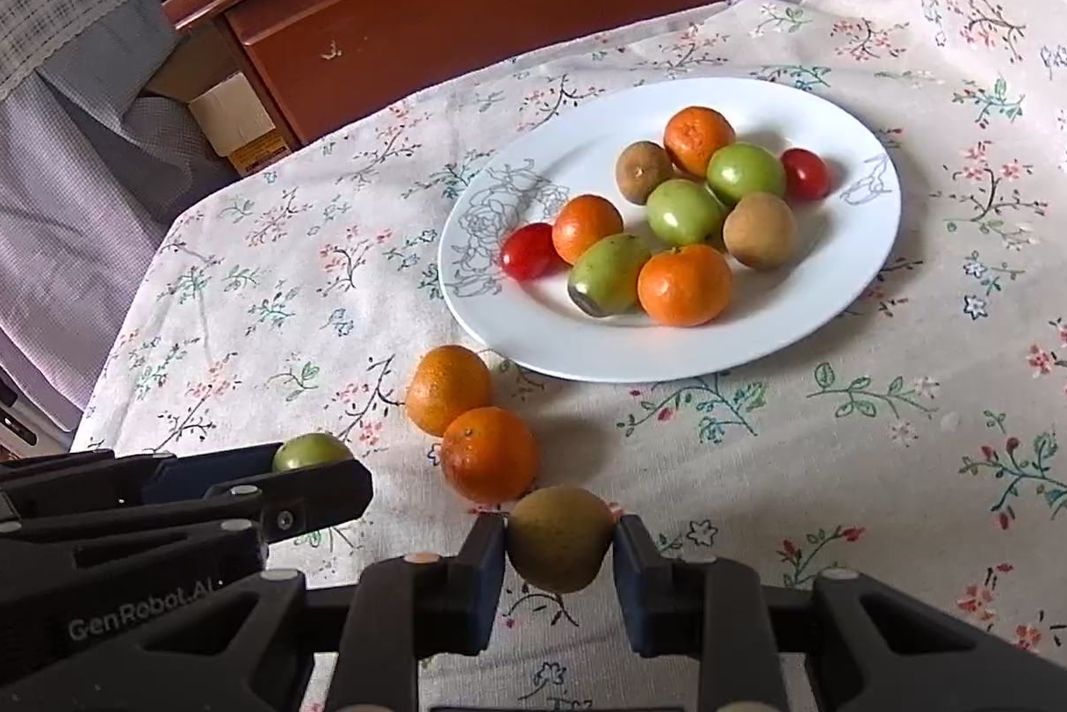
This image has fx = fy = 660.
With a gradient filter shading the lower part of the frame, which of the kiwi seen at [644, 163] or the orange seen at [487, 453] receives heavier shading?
The orange.
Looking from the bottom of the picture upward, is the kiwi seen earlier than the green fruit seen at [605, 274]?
No.
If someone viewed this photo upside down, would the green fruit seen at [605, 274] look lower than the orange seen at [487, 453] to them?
Yes.
